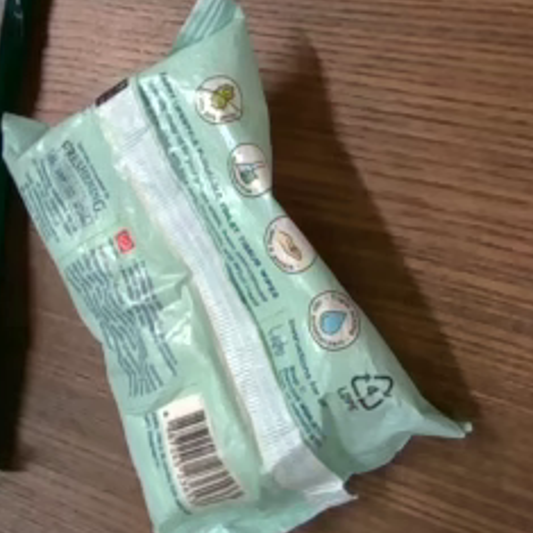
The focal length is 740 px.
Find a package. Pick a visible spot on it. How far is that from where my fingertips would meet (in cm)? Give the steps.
Where the fingertips would meet: pixel (213, 477), depth ≈ 9.5 cm
Package: pixel (271, 402), depth ≈ 16.7 cm
Ahead = object depth - fingertip depth = 16.7 - 9.5 = 7.2 cm
Right of the fingertips ≈ 1.3 cm
Down from the fingertips ≈ 1.0 cm
Total distance = √(ahead² + right² + down²) = √(7.2² + 1.3² + 1.0²) = 7.4 cm
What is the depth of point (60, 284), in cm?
22.6
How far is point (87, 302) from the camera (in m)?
0.19
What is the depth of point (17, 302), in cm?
23.2
